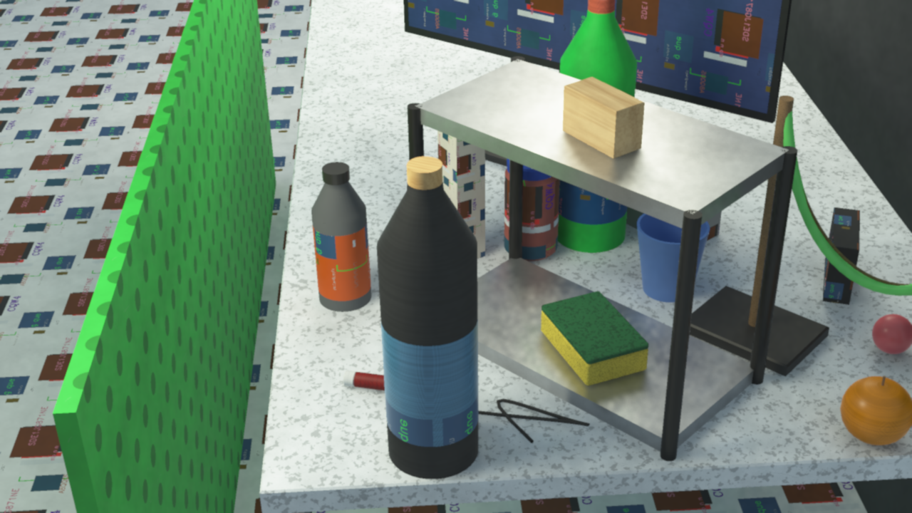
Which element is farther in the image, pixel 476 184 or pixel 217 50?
pixel 217 50

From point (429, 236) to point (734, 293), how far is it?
49.4cm

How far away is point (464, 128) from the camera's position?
1181 mm

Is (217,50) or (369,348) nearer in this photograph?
(369,348)

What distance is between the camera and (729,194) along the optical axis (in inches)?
41.95

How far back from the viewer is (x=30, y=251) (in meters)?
2.680

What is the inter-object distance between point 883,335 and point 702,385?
21.2 cm

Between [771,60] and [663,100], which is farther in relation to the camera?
[663,100]

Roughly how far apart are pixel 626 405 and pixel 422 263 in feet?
1.001

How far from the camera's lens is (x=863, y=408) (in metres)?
1.148

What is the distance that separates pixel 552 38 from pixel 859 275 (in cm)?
59.5

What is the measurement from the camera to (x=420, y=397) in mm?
1094

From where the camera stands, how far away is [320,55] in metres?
2.029

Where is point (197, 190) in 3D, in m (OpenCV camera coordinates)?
(-0.375, -0.095, 1.758)

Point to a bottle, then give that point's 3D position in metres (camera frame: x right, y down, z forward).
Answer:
[429, 329], at (-0.023, 0.063, 1.054)

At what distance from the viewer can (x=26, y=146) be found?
3.120m

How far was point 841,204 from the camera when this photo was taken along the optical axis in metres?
1.578

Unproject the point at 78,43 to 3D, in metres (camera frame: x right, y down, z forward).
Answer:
(-1.156, -0.650, 3.712)
